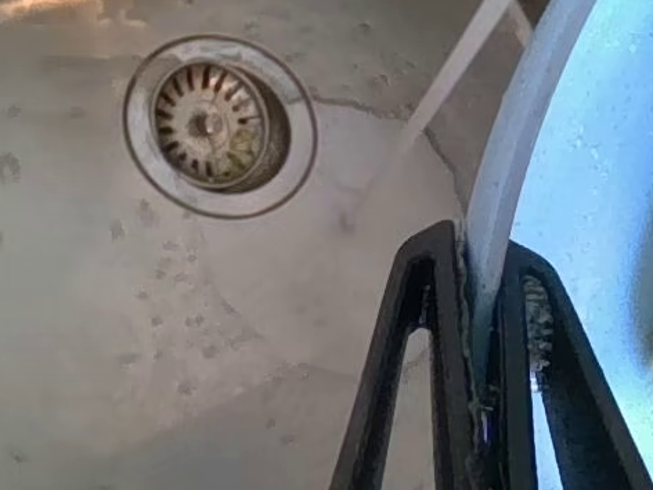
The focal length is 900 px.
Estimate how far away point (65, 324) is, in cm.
48.4
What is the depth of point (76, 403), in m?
0.48
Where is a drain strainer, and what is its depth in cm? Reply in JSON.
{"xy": [217, 114], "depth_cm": 54.6}
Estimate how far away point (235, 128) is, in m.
0.55
